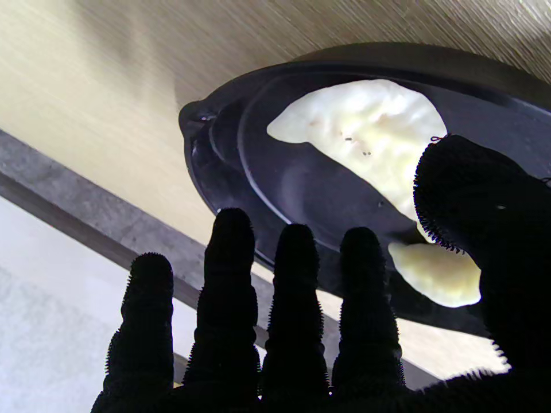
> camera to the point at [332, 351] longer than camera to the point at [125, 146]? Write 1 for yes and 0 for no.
1
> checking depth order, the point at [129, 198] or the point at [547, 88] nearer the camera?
The point at [547, 88] is closer to the camera.
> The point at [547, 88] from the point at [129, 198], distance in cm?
Straight line: 42.3 cm.
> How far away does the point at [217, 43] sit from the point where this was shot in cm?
Maybe 14.0 cm.
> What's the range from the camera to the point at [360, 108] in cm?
It's roughly 11.0 cm from the lens.
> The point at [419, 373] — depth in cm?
It's about 53.4 cm away.
